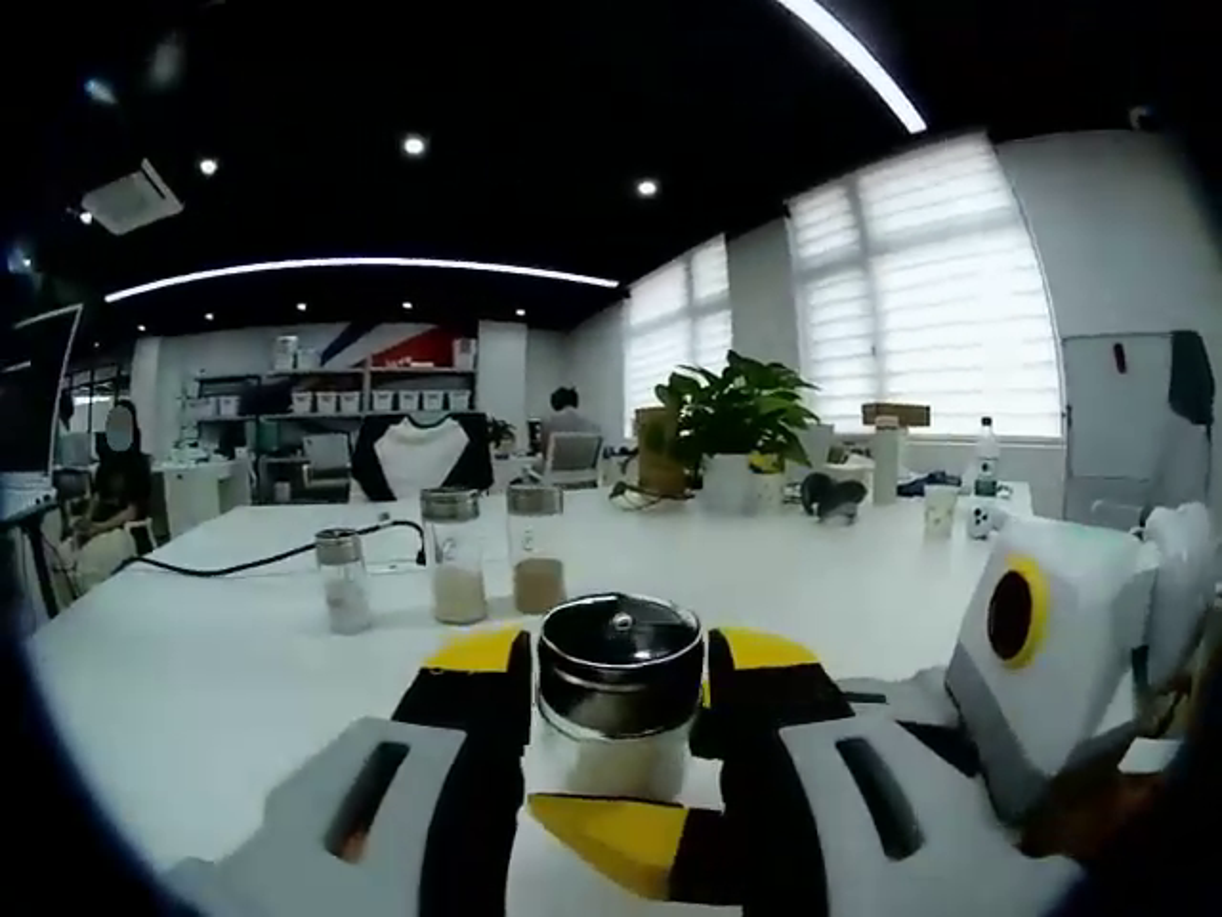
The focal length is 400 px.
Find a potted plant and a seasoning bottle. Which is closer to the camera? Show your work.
Potted plant: pixel (736, 411), depth ≈ 82.0 cm
Seasoning bottle: pixel (537, 505), depth ≈ 35.9 cm
Depths: 35.9 < 82.0
Closer to the camera: seasoning bottle
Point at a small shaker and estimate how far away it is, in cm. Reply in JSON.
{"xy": [337, 545], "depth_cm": 26.6}
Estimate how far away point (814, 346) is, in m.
2.37
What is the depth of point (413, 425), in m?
1.16
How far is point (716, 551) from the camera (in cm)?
57.5
